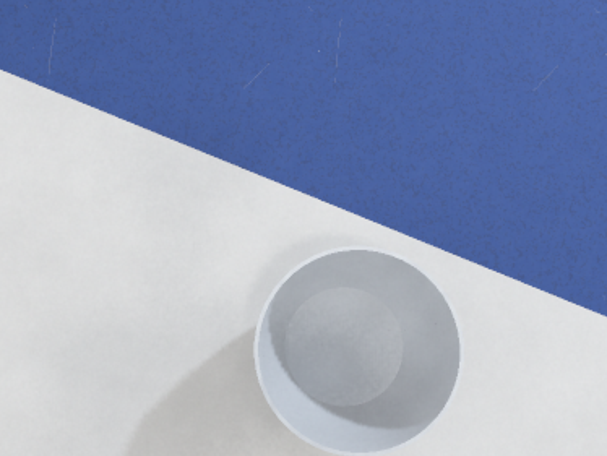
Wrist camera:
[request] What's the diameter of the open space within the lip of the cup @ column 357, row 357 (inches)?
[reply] 3.7 inches
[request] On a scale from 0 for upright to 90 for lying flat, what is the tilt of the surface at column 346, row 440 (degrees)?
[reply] 7 deg
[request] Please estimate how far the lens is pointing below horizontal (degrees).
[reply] 81 deg
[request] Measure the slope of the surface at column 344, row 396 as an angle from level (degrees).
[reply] 1 deg
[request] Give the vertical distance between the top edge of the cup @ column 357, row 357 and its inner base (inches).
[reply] 2.4 inches
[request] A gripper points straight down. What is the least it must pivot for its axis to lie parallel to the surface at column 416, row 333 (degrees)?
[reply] 23 deg
